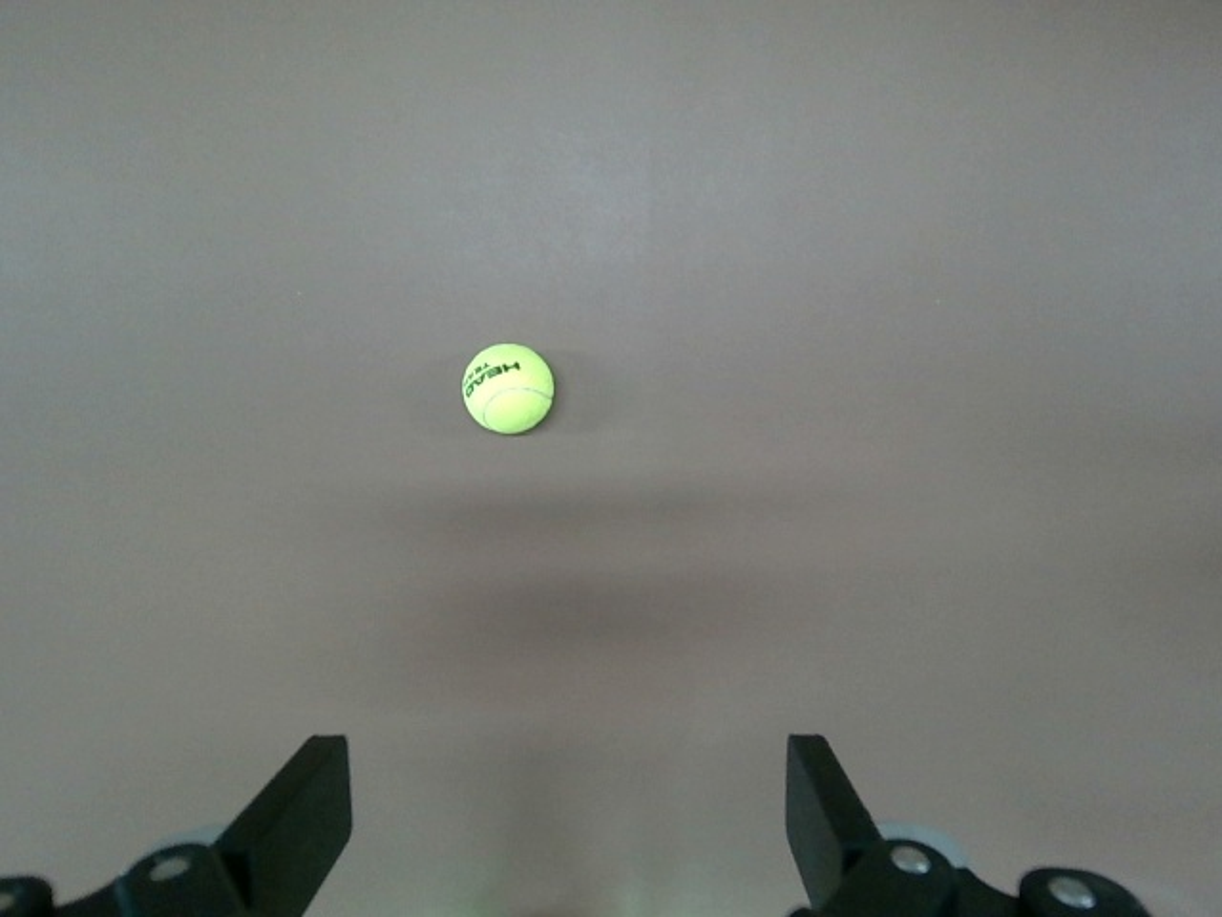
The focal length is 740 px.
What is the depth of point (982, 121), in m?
0.547
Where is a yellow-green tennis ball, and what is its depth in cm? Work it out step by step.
Position in the image: (506, 388)
Opposite edges: (463, 389), (554, 389)
Span in the image = 554 - 463 = 91 px
True span ~ 6.6 cm
Depth = focal length * true span / span in the image = 740 * 6.6 / 91 = 53.7 cm
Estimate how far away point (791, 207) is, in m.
0.557
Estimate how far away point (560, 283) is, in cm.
56.7
